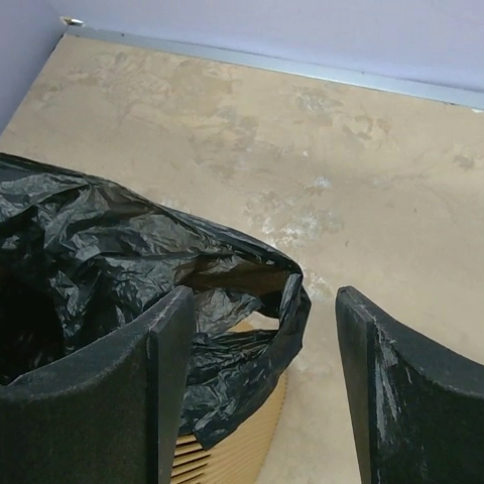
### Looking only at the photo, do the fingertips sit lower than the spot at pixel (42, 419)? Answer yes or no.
No.

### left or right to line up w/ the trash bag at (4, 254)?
Left.

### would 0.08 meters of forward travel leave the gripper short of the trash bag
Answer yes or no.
No.

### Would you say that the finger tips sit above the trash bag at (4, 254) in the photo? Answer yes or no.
No.

